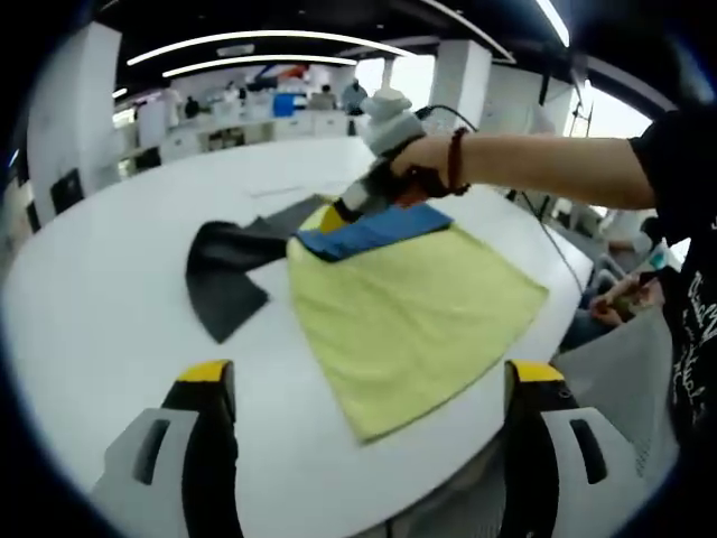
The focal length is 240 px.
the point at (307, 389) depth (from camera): 186mm
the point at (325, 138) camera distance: 1036mm
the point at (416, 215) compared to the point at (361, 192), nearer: the point at (361, 192)
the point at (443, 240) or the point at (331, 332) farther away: the point at (443, 240)
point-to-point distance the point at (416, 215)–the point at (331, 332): 305mm
